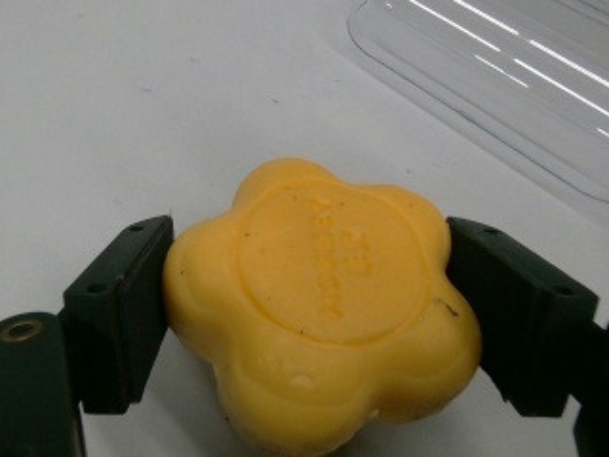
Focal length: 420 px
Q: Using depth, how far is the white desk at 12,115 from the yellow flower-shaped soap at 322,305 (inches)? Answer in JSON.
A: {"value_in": 5.4}
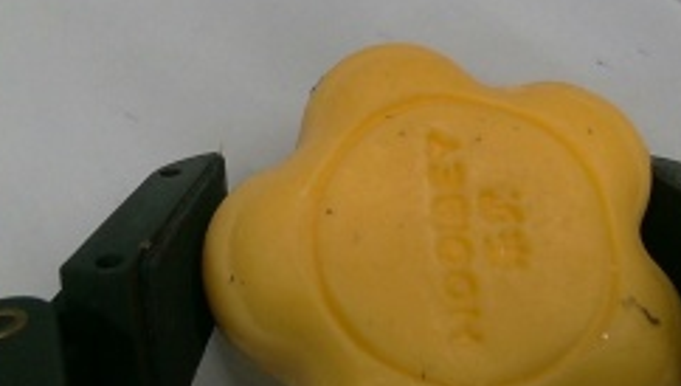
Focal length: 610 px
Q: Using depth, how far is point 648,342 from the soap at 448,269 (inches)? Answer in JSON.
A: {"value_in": 0.9}
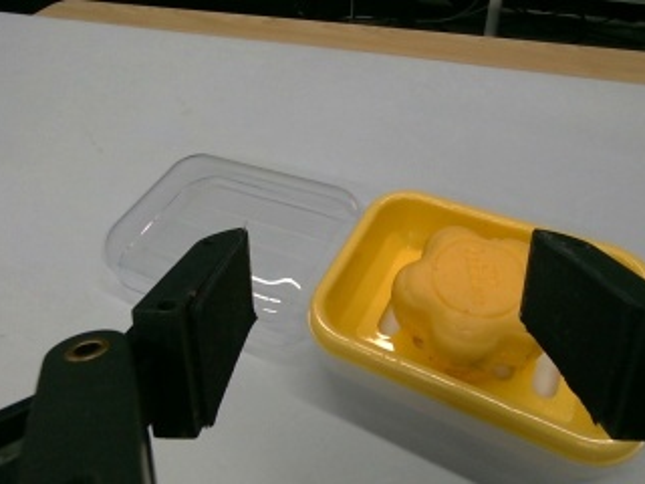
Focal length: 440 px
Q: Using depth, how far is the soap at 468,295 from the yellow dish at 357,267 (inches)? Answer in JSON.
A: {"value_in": 2.3}
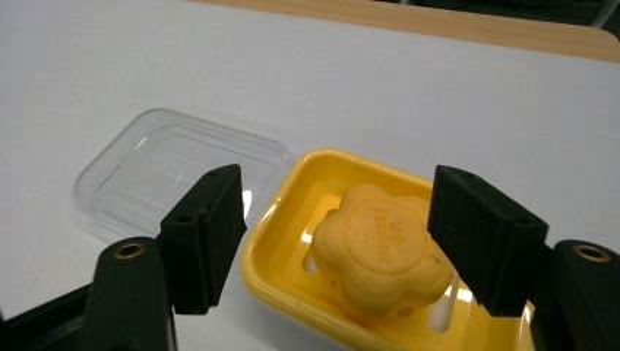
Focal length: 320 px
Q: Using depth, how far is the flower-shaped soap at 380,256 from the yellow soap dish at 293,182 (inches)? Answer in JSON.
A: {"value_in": 2.5}
